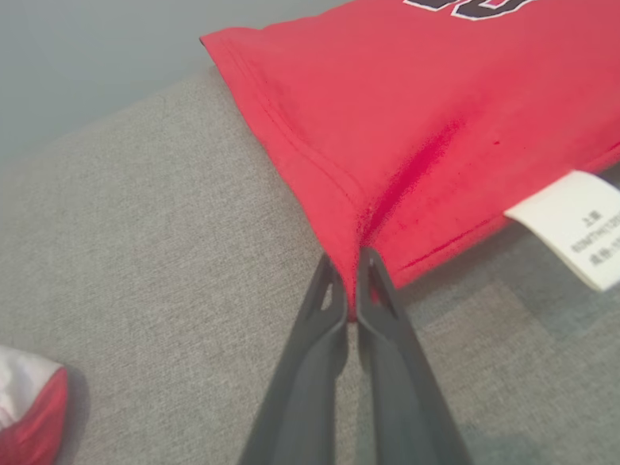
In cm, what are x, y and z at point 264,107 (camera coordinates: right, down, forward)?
(-2.3, -6.3, 20.3)

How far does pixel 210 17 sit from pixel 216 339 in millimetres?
474

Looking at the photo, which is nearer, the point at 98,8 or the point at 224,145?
the point at 224,145

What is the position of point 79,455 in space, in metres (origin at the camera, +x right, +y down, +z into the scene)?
(-0.083, 0.081, 0.149)

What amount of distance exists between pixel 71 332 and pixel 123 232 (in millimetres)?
52

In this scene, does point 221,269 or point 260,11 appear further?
point 260,11

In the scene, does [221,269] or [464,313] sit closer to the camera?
[464,313]

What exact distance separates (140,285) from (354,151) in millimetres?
112

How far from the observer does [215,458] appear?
0.134 meters

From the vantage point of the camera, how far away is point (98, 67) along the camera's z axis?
0.504 meters

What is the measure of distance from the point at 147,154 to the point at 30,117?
386mm

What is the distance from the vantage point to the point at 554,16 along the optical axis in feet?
0.591

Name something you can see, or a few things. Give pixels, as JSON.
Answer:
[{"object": "care label", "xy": [590, 228]}]

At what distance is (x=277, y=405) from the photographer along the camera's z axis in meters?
0.063

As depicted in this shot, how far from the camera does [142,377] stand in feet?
0.518

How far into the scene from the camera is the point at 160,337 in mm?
165

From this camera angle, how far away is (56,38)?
1.534 ft

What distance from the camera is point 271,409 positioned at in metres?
0.062
